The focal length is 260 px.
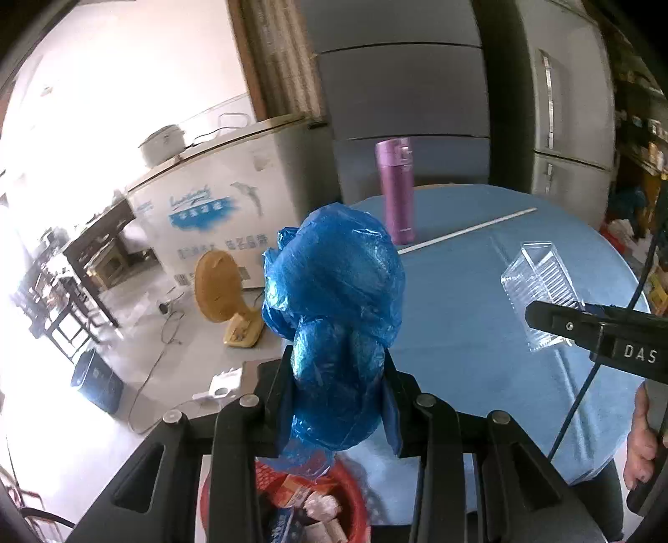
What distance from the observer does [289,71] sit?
1165 mm

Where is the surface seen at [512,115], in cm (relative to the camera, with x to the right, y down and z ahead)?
(84.7, -80.9, 78.2)

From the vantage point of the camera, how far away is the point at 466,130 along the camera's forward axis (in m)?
0.686

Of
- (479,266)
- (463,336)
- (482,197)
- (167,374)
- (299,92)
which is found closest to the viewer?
(463,336)

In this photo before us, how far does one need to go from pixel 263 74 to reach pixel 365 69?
103.7 cm

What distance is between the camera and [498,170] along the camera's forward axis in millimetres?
1143

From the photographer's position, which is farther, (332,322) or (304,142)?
(304,142)

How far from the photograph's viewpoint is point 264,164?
958 mm

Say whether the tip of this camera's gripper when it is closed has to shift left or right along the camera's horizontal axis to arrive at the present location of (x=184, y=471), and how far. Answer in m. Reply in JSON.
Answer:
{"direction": "left", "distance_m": 0.041}

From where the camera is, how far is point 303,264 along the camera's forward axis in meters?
0.092

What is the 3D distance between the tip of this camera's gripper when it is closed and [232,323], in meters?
1.241

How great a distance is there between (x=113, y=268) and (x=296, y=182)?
278.2 centimetres

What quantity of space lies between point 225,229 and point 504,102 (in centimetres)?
158.9

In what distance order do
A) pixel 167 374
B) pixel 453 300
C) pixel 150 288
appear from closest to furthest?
1. pixel 453 300
2. pixel 167 374
3. pixel 150 288

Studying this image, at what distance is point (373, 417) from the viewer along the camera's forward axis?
94 millimetres

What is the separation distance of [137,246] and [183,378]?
2.094 m

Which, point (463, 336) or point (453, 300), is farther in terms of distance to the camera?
point (453, 300)

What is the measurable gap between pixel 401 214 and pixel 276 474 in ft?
1.787

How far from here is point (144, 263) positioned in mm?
2319

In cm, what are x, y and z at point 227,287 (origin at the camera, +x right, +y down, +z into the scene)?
(-49.2, 0.4, 111.1)

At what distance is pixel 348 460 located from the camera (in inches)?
11.06

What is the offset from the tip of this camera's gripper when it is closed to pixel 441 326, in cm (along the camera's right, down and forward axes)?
(16.0, 2.4, 22.2)

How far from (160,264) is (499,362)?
108.46 inches

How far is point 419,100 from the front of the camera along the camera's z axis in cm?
65.3

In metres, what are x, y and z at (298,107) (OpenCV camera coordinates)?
(-0.226, -1.147, 1.339)

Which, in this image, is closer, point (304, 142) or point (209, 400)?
point (209, 400)

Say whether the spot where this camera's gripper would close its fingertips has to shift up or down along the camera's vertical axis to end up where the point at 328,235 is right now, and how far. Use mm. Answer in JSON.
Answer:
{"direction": "up", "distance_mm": 54}
